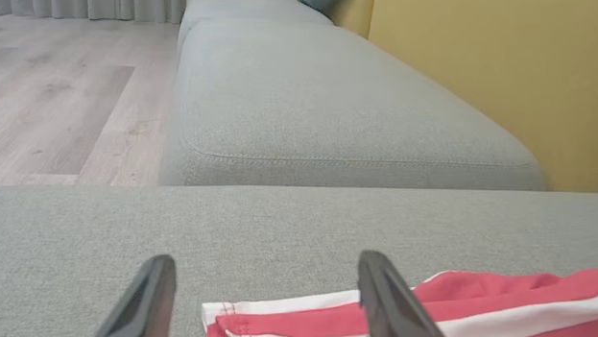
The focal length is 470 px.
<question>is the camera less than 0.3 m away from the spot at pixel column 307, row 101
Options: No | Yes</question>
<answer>No</answer>
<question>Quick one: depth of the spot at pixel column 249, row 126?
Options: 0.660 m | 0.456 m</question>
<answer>0.660 m</answer>
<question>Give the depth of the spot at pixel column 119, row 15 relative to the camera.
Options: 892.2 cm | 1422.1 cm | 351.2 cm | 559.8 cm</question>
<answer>351.2 cm</answer>
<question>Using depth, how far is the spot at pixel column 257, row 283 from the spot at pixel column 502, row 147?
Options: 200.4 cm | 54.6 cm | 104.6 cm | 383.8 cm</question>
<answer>54.6 cm</answer>
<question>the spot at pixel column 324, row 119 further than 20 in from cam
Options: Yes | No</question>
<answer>Yes</answer>
